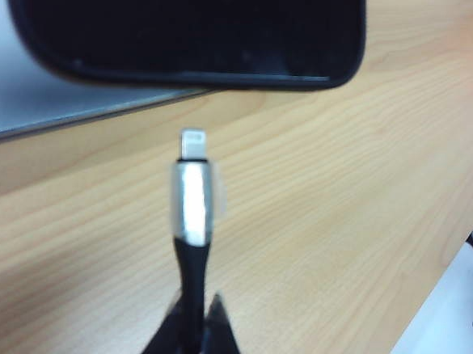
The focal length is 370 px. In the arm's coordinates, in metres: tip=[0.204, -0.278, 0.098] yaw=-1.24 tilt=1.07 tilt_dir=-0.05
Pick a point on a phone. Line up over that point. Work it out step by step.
Phone: pixel (187, 23)
Spot straight below the gripper: (108, 316)
Error right in the picture ≈ -0.030 m (as if seen from straight overhead; perspective puts the point's pixel right of the landing spot)
Error up in the picture ≈ 0.046 m
Picture right, in the arm's axes = (cos(yaw), sin(yaw)) = (cos(-1.24), sin(-1.24)) = (0.325, -0.946)
Picture up, in the arm's axes = (-sin(yaw), cos(yaw)) = (0.946, 0.325)
Move = error right × picture right + error up × picture up = -0.030 × (0.325, -0.946) + 0.046 × (0.946, 0.325) = (0.034, 0.043) m
New position = tip + move = (0.204, -0.278) + (0.034, 0.043) = (0.238, -0.235) m
Distance to move = √(0.034² + 0.043²) = 0.055 m
Lined up to begin with (within 0.02 m)? 0.055 ≥ 0.02, so no
